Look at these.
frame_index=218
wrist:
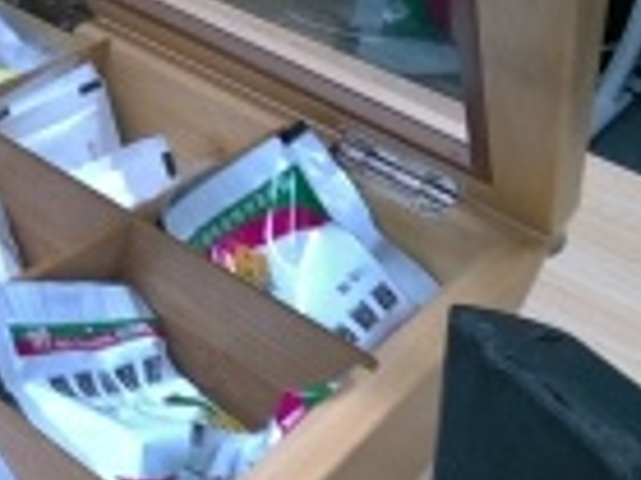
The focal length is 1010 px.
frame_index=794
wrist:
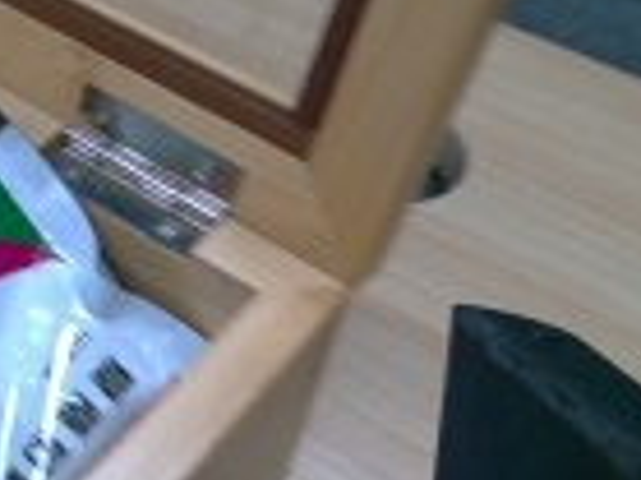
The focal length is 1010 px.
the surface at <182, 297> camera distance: 0.188 m
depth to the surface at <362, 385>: 0.262 m
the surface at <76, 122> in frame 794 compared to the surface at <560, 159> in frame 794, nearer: the surface at <76, 122> in frame 794
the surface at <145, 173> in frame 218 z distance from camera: 0.317 m
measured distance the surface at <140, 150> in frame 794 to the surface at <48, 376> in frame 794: 0.048 m
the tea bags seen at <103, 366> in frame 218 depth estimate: 0.227 m
